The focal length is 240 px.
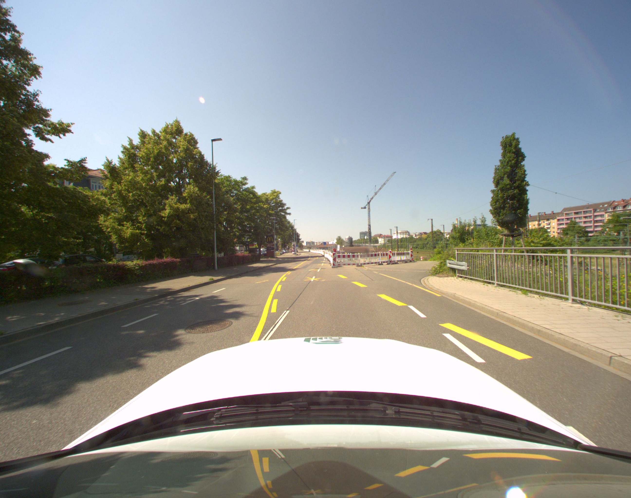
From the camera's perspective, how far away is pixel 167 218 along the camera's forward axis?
14.4 metres

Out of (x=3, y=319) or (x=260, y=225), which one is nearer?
(x=3, y=319)

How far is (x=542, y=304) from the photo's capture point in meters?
5.35

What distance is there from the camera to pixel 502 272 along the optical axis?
25.7ft

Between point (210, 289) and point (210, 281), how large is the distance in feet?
7.29

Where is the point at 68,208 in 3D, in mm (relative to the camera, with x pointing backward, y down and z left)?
(-8774, -1448, 9356)

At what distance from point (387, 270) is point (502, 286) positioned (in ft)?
24.4

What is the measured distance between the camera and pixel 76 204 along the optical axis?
8647 millimetres

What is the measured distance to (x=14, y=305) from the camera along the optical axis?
6.74m

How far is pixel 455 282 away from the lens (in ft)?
29.6

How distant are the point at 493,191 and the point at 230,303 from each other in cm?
1164

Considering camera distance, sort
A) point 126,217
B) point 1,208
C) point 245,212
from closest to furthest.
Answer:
point 1,208 → point 126,217 → point 245,212

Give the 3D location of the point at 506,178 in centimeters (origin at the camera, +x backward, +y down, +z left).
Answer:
(-990, -287, -781)

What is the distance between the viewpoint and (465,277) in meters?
10.5

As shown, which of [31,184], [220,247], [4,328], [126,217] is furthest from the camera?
[220,247]

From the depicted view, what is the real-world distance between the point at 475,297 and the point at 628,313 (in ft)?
8.29

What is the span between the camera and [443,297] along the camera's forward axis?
22.6ft

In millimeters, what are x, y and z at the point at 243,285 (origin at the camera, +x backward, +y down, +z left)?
(-10706, 1688, 3484)

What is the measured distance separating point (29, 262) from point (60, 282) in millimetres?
5586

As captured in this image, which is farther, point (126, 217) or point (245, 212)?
point (245, 212)

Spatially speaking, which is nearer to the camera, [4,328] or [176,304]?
[4,328]

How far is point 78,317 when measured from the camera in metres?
5.63

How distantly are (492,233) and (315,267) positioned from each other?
16.2 m
